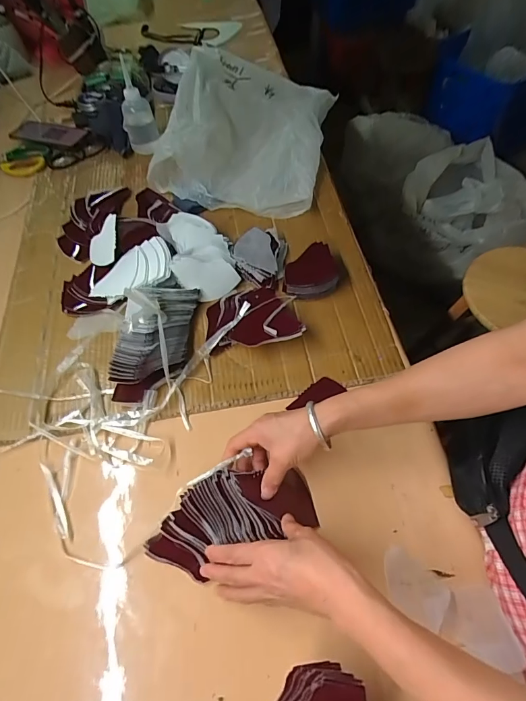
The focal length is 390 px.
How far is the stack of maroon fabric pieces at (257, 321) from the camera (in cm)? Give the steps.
Endpoints: (206, 338), (299, 320)
Physical span ~ 14.6 cm
Span in the image = sqrt((299 - 206)**2 + (338 - 320)**2) = 95 px
Distance from the camera = focal length * physical span / span in the image = 390 * 14.6 / 95 = 59.9 cm
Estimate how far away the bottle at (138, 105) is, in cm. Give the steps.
Endpoints: (119, 55), (152, 153)
Physical span ~ 20.9 cm
Span in the image = sqrt((152 - 119)**2 + (153 - 55)**2) = 103 px
Distance from the camera = focal length * physical span / span in the image = 390 * 20.9 / 103 = 79.1 cm
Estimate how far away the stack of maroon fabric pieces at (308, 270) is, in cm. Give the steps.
Endpoints: (284, 273), (340, 273)
Physical span ~ 9.2 cm
Span in the image = 340 - 284 = 56 px
Distance from the camera = focal length * physical span / span in the image = 390 * 9.2 / 56 = 64.1 cm
